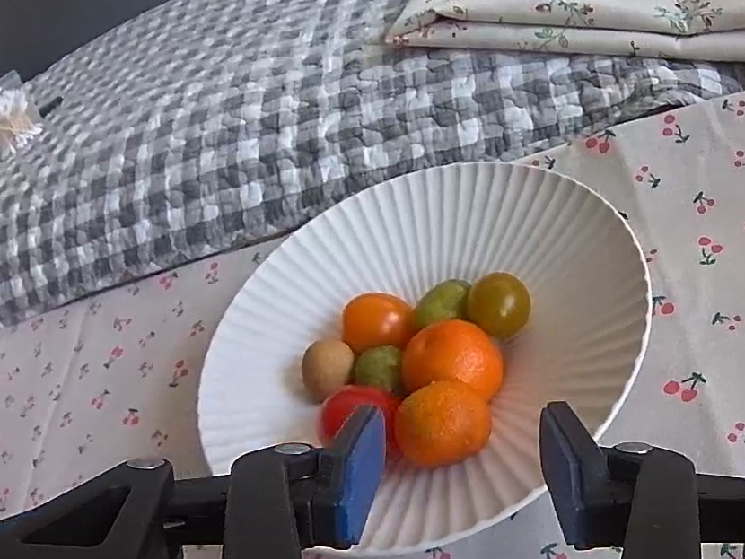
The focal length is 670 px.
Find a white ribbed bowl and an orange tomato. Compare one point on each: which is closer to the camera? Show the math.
White ribbed bowl: at (414, 231), depth ~ 36.2 cm
Orange tomato: at (373, 320), depth ~ 31.8 cm
Compare the depths: 31.8 < 36.2
Closer to the camera: orange tomato
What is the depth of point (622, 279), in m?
0.279
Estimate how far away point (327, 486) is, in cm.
9.4
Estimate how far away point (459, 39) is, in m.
0.429
